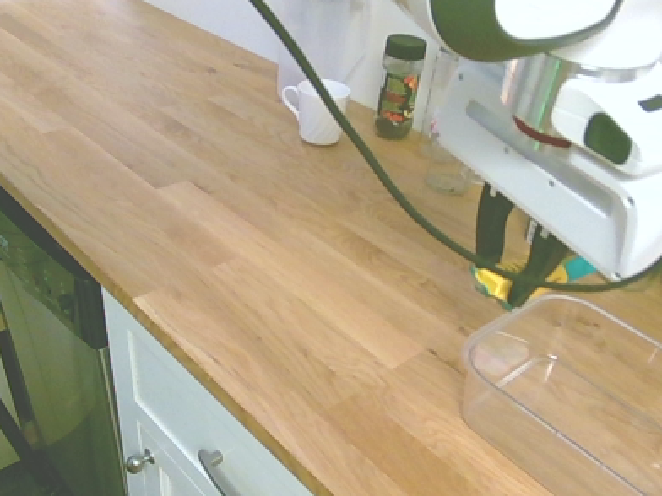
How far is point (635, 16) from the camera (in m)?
0.367
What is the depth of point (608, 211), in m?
0.427
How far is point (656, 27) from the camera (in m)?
0.378
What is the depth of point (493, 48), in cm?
33.6
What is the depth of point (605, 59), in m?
0.382
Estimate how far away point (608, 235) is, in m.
0.433
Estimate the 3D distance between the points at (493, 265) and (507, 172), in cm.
10.3
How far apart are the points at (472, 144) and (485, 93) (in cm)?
4.2
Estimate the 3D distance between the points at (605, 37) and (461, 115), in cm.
14.9
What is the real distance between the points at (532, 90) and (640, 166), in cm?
8.1
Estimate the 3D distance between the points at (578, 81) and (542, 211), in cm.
10.6
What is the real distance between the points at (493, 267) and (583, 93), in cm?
20.5
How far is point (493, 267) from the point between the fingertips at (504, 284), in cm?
1.8
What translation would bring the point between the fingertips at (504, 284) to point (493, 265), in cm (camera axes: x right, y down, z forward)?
-0.7, -1.6, 0.6
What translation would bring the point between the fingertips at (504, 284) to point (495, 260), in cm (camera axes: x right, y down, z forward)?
-0.7, -2.0, 0.2
